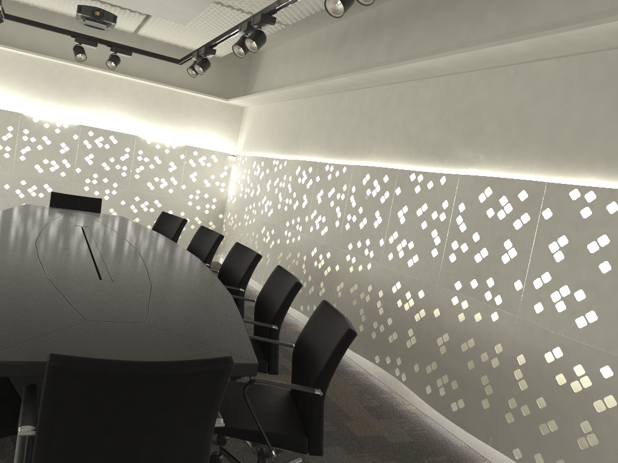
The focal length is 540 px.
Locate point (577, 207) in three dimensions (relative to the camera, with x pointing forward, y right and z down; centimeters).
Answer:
(235, 118, -10)

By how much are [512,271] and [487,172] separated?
2.00 feet

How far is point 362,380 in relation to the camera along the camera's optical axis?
352 centimetres

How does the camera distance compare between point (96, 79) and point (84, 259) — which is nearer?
point (84, 259)

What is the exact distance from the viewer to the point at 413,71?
11.1 ft

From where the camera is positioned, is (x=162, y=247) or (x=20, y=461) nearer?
(x=20, y=461)

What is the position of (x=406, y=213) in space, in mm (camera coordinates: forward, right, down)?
(3426, 624, -118)

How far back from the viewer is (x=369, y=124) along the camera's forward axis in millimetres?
4081

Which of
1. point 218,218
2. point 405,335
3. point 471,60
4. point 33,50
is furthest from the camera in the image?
point 218,218

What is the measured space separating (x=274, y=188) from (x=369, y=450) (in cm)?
329

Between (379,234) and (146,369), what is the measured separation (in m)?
2.65

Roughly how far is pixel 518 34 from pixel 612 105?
0.76 meters

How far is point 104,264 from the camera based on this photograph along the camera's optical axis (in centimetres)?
256

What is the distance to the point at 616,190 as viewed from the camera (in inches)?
87.0

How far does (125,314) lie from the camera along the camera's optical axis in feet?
5.98

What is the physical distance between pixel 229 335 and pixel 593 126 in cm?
184

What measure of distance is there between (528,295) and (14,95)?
18.3 ft

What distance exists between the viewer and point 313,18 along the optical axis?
4.81 m

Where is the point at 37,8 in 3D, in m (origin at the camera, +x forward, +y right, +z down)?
(5.70, -2.90, -2.37)

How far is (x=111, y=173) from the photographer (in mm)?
6157

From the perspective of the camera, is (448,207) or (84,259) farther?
(448,207)

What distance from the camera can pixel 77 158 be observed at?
597cm

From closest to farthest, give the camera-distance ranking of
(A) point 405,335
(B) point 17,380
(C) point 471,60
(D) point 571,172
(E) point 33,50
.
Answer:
(B) point 17,380 < (D) point 571,172 < (C) point 471,60 < (A) point 405,335 < (E) point 33,50
